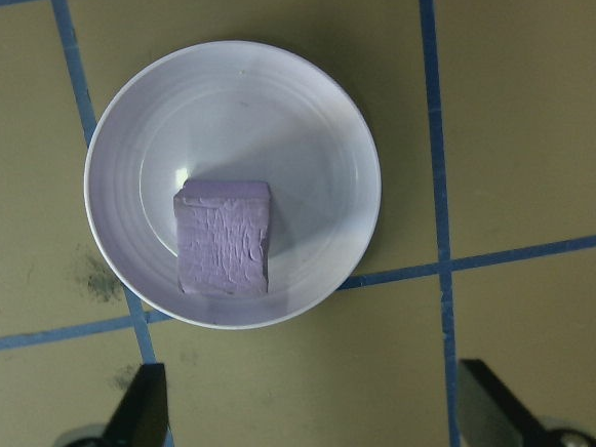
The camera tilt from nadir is 18 degrees.
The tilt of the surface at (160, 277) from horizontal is 41 degrees.
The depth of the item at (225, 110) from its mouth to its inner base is 23 millimetres.
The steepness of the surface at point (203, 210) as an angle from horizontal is 9 degrees.
